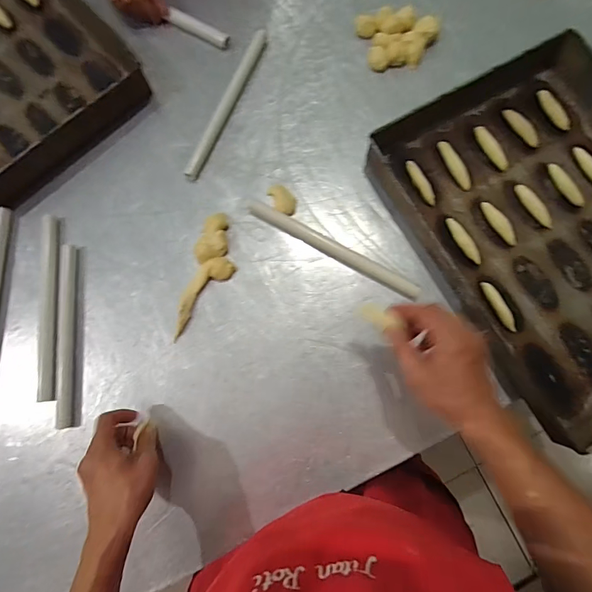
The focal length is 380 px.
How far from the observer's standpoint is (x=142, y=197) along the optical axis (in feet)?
2.00

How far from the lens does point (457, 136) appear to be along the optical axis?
598mm

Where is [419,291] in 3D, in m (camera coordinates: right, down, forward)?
(0.178, -0.007, 0.543)

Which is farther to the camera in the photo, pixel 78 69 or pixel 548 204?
pixel 78 69

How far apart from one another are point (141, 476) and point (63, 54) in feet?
2.28

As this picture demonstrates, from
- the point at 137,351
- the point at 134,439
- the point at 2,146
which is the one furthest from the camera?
the point at 2,146

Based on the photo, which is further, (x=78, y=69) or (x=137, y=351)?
(x=78, y=69)

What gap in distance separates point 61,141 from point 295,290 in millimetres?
420

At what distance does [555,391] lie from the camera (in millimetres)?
527

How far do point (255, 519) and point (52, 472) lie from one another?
0.30 metres

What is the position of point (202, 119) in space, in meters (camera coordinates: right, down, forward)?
(-0.156, -0.294, 0.627)

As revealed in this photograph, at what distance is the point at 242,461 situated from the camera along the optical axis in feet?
1.73

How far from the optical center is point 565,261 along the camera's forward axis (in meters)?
0.57

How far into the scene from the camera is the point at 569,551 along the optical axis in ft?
1.06

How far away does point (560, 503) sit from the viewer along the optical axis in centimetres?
32.9

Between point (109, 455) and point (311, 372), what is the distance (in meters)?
0.28

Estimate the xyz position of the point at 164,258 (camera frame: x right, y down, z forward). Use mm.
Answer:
(-206, -58, 587)

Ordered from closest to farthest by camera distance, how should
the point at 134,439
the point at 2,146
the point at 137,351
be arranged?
the point at 134,439 → the point at 137,351 → the point at 2,146

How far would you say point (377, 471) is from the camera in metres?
0.52

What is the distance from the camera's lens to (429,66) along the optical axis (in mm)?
623

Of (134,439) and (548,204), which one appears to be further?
(548,204)

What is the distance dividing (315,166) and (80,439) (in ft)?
1.79

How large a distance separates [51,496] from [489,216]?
758 millimetres
